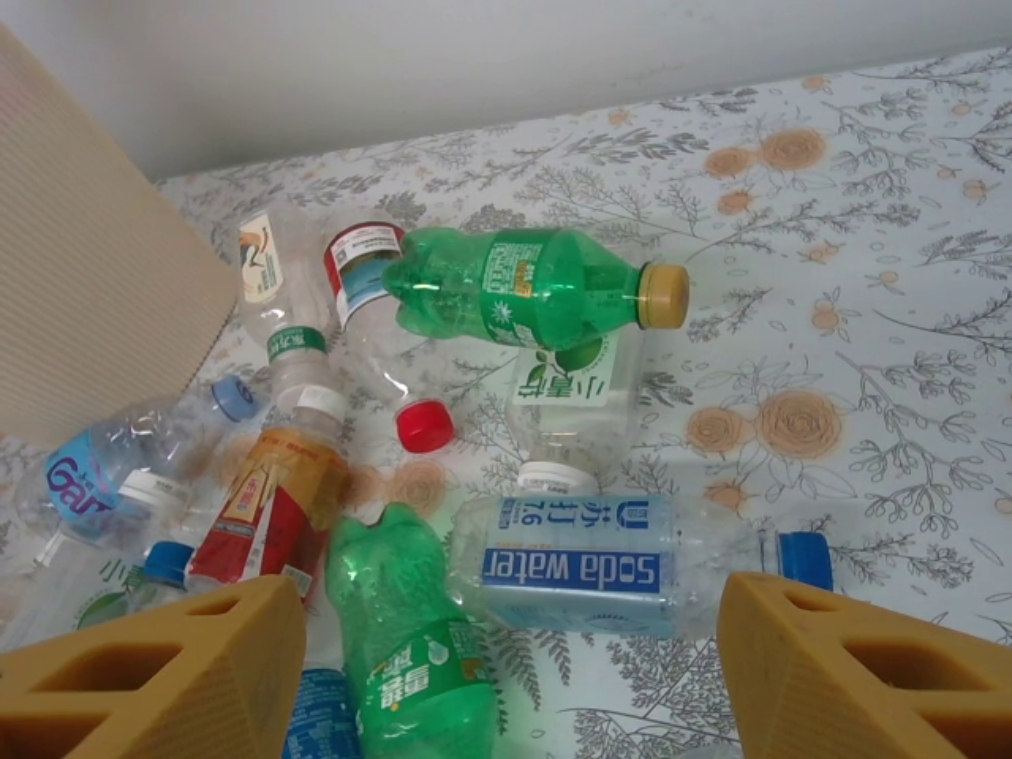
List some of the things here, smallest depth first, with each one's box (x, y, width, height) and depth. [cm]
clear plastic bottle: [447, 495, 385, 142], 25.1 cm
green plastic bottle: [326, 503, 171, 256], 25.5 cm
green plastic bottle: [383, 228, 306, 123], 29.3 cm
clear plastic bottle: [506, 326, 139, 169], 31.8 cm
clear plastic bottle: [188, 386, 160, 213], 33.5 cm
clear plastic bottle: [0, 533, 144, 118], 35.4 cm
clear plastic bottle: [324, 209, 130, 243], 38.1 cm
clear plastic bottle: [14, 375, 244, 180], 41.4 cm
beige cardboard box: [0, 25, 237, 422], 42.6 cm
clear plastic bottle: [239, 199, 98, 215], 43.0 cm

